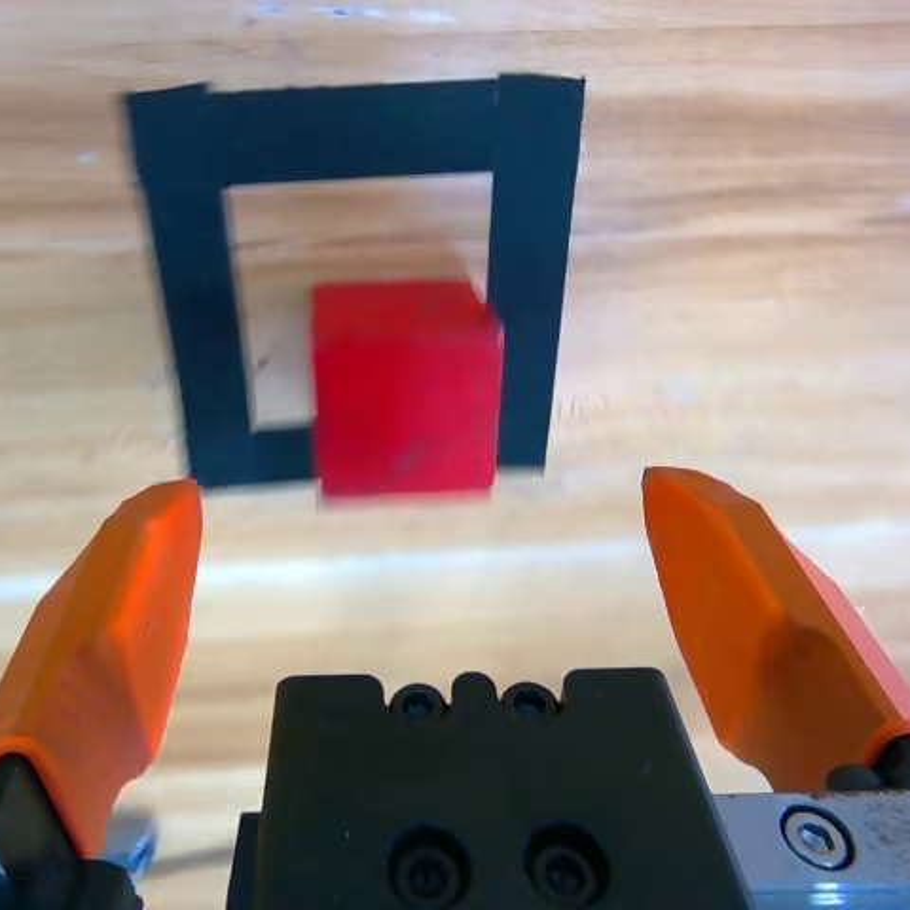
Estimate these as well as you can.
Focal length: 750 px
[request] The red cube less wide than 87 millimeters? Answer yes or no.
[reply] yes
